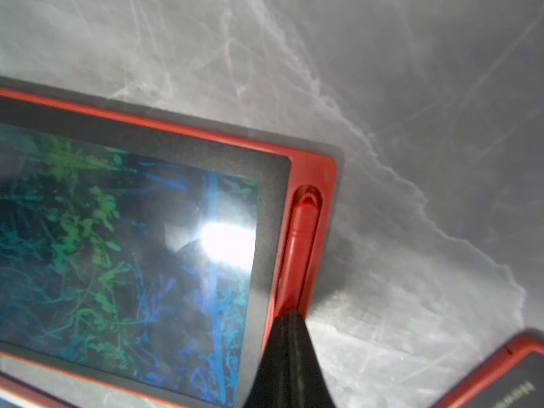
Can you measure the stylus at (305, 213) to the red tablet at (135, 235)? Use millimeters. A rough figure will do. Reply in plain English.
The straight-line distance between the stylus at (305, 213) and the red tablet at (135, 235) is 69 millimeters.
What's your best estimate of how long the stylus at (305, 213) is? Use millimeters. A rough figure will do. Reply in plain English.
Judging from the image, the stylus at (305, 213) is about 46 millimeters long.
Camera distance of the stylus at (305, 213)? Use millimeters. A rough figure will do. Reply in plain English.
Along the camera's viewing axis, the stylus at (305, 213) is 77 millimeters out.
